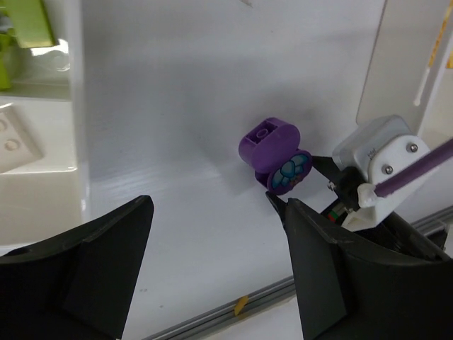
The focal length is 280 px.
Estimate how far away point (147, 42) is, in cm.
23.7
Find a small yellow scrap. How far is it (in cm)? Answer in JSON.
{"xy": [241, 305], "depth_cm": 42.3}
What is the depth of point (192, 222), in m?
0.327
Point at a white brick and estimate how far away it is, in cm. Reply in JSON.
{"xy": [14, 142], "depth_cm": 22.3}
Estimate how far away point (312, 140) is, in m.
0.349
